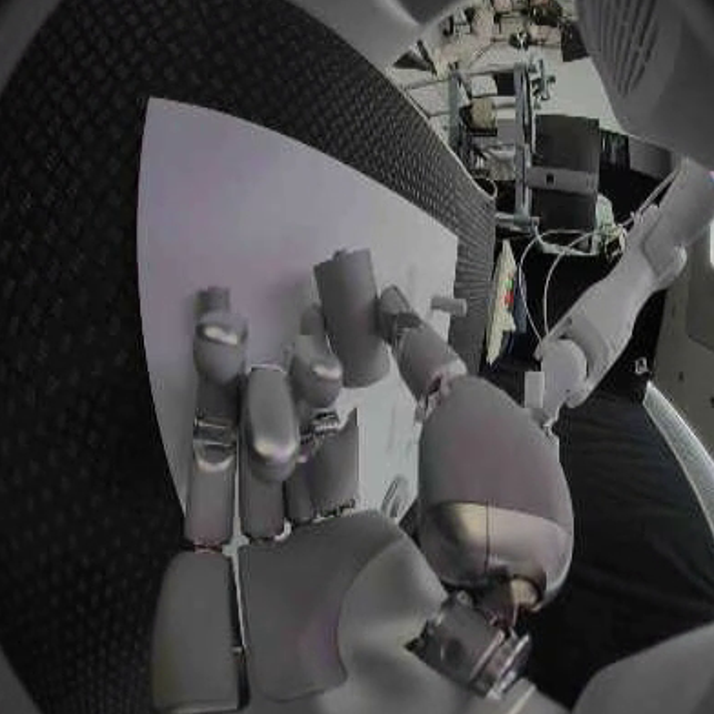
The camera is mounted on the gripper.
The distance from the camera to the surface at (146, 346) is 0.08 m.
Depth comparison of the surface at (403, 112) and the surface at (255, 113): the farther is the surface at (403, 112).
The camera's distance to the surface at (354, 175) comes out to 0.16 m.
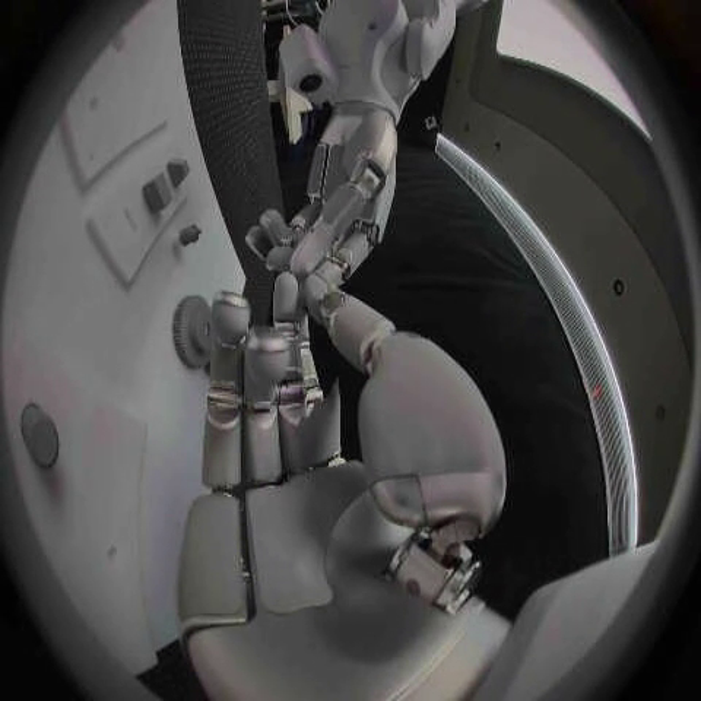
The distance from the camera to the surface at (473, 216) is 1.22 m.
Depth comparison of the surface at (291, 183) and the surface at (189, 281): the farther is the surface at (291, 183).
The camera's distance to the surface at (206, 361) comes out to 0.18 m.
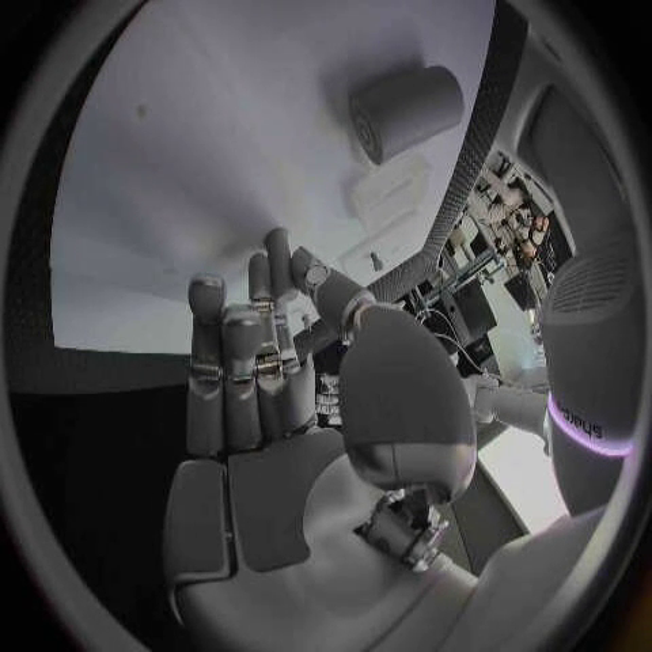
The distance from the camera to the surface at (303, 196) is 0.12 m.
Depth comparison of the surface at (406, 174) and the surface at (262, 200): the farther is the surface at (406, 174).
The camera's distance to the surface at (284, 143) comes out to 0.08 m.
